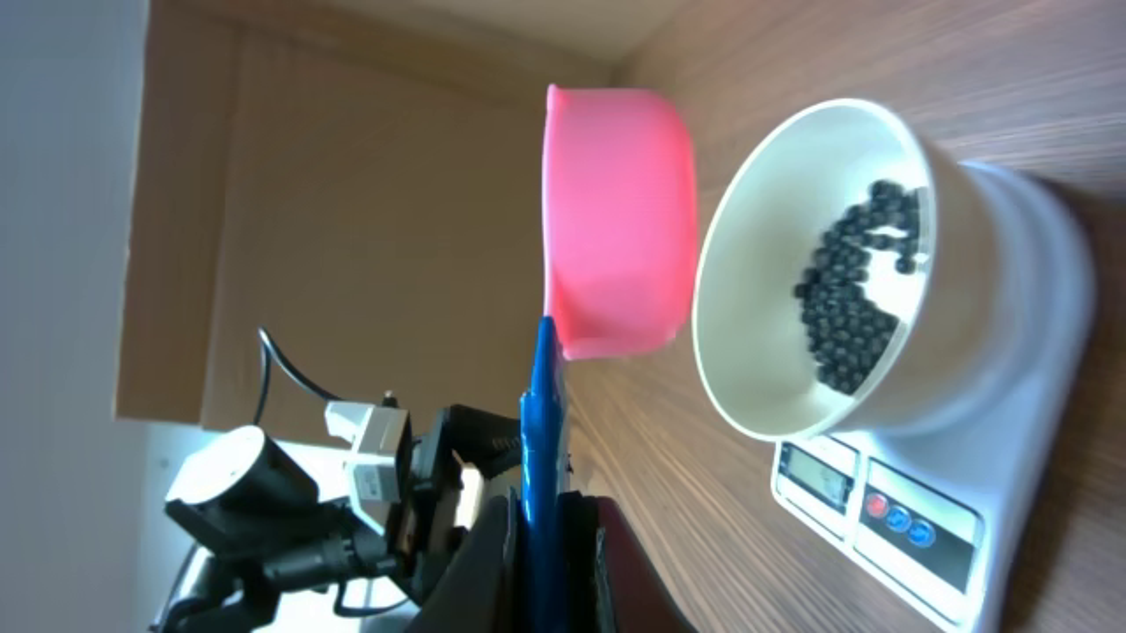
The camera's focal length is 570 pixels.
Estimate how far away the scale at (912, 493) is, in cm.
27.3
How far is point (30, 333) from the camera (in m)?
2.044
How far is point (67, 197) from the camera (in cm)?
197.9
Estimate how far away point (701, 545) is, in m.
0.490
